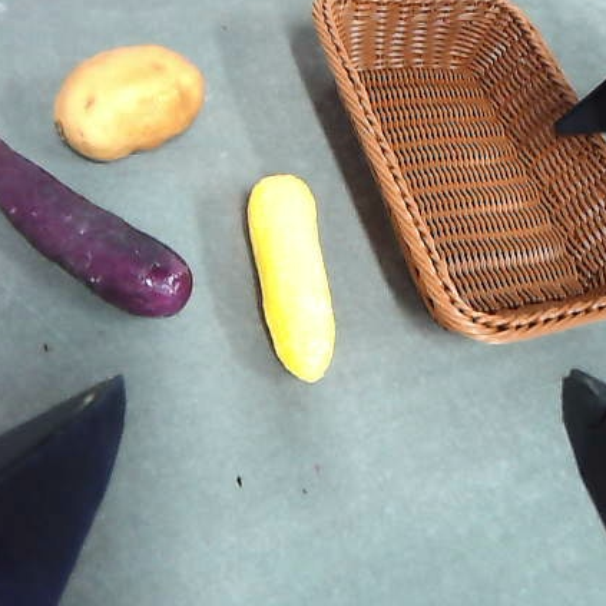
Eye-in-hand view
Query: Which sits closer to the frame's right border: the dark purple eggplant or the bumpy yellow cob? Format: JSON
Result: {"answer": "the bumpy yellow cob"}
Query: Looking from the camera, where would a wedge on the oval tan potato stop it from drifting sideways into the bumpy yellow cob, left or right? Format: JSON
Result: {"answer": "right"}
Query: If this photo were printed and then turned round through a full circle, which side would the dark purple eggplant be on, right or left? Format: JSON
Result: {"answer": "left"}
